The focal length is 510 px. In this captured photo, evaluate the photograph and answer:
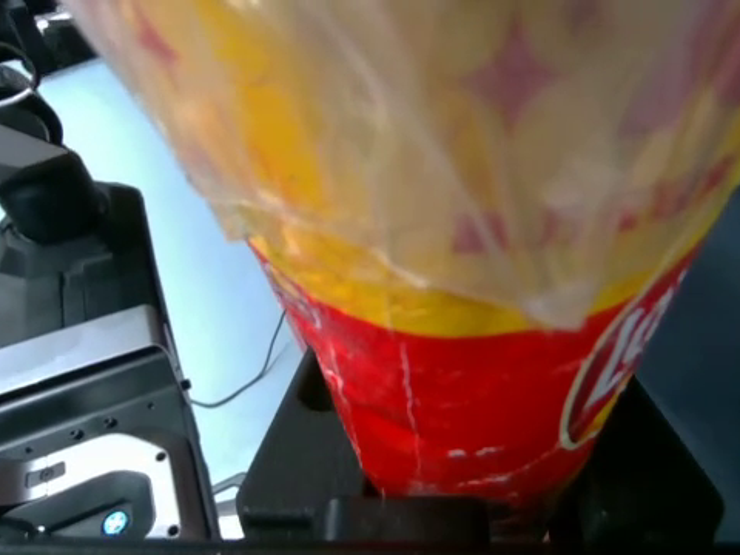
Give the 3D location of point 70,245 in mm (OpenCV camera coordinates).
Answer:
(-306, -32, 535)

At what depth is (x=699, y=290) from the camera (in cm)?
31.7

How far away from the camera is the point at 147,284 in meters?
0.516

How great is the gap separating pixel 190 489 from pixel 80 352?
0.534 feet

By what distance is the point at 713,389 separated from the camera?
0.927 ft

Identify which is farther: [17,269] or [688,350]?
[17,269]

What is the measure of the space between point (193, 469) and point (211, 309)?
1.215m

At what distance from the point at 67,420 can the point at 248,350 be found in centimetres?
102.2

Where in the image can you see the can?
(486, 386)

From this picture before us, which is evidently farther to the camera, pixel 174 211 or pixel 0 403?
pixel 174 211

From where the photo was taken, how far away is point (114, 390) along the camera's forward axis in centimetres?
45.6

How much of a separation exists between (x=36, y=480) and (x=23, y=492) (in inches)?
0.43

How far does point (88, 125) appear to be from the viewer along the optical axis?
234.1cm

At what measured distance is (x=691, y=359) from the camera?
0.965 ft

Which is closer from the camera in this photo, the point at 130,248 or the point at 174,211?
the point at 130,248

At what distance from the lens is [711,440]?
0.877 feet

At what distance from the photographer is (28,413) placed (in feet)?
1.435

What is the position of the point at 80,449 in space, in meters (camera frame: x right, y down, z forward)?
(-0.230, 0.137, 0.417)
